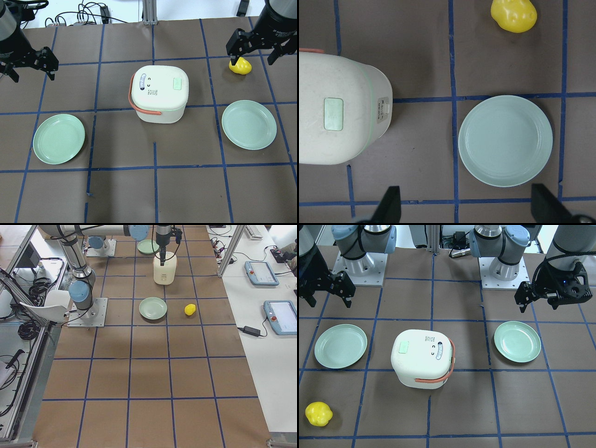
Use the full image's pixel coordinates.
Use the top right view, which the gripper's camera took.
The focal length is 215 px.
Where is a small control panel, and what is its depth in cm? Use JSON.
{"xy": [382, 109], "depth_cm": 38.1}
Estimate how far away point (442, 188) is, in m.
0.501
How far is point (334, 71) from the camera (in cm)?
29.2
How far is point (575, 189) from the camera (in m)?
0.495
